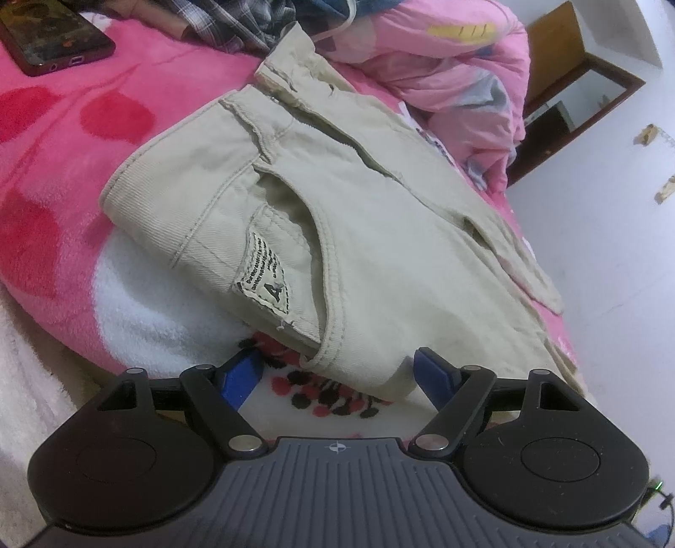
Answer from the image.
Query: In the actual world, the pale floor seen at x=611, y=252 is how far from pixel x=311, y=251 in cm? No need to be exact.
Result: About 185 cm
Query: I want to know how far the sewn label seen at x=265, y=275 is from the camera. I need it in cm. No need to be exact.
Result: About 13 cm
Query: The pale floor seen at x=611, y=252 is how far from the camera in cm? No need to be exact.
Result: About 125 cm
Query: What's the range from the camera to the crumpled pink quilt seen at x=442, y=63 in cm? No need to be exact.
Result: About 59 cm
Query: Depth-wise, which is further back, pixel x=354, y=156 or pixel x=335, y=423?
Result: Pixel x=354, y=156
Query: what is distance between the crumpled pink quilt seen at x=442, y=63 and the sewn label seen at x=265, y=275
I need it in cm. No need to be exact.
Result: About 73 cm
